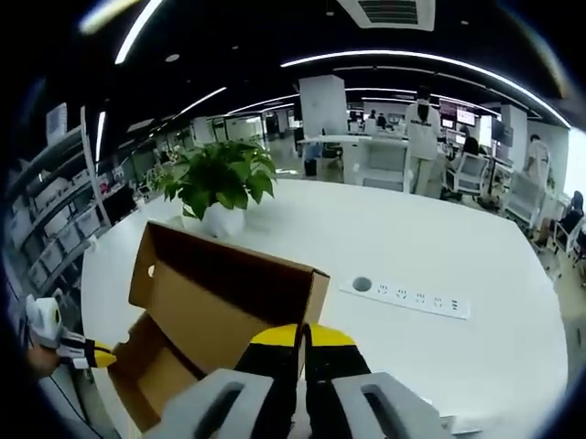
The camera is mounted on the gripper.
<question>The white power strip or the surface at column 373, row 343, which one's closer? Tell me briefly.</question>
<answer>Closer: the surface at column 373, row 343</answer>
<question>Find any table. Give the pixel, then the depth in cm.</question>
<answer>column 439, row 347, 22.5 centimetres</answer>
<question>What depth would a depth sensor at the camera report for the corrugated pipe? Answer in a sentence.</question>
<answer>I don't see a corrugated pipe.</answer>
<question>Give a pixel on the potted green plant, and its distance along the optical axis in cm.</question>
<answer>column 220, row 187, 47.2 centimetres</answer>
